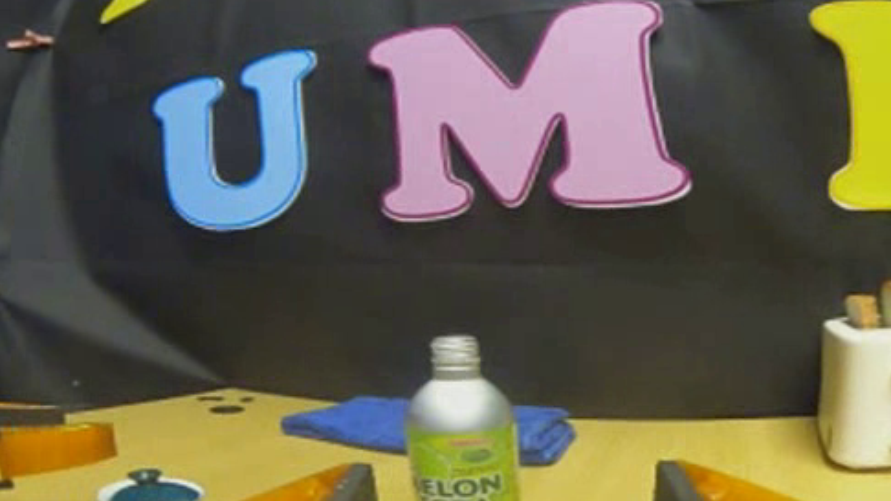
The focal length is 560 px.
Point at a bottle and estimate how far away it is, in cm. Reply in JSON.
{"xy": [457, 415], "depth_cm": 30.5}
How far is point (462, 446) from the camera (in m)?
0.301
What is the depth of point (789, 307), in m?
0.584
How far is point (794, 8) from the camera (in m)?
0.506
